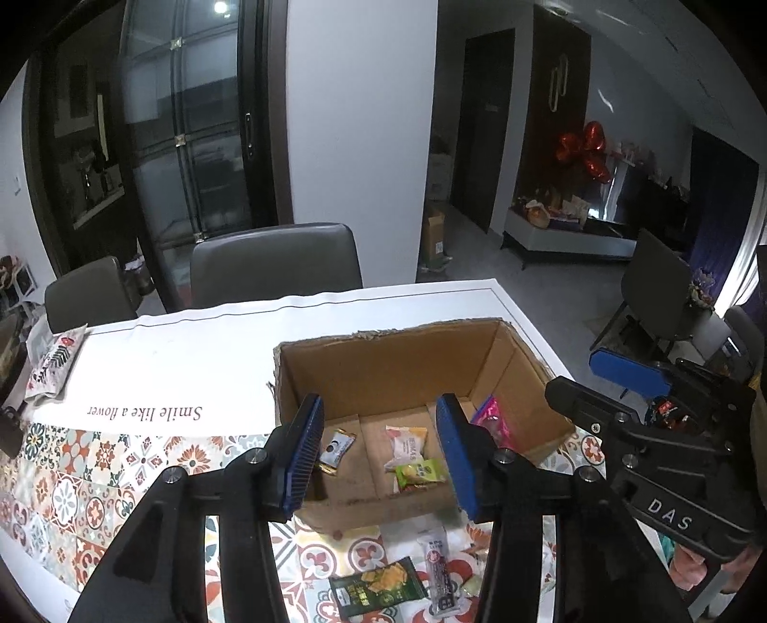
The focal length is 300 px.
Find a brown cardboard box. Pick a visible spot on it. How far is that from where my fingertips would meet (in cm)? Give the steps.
Where the fingertips would meet: at (379, 402), depth ≈ 13.1 cm
Brown cardboard box: at (432, 234), depth ≈ 140.3 cm
Ahead = object depth - fingertip depth = 140.3 - 13.1 = 127.2 cm
Right of the fingertips ≈ 26.2 cm
Down from the fingertips ≈ -48.9 cm
Distance = sqrt(ahead^2 + right^2 + down^2) = sqrt(127.2^2 + 26.2^2 + (-48.9)^2) = 138.8 cm
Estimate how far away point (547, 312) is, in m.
1.733
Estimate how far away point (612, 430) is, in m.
0.086
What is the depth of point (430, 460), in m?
0.297
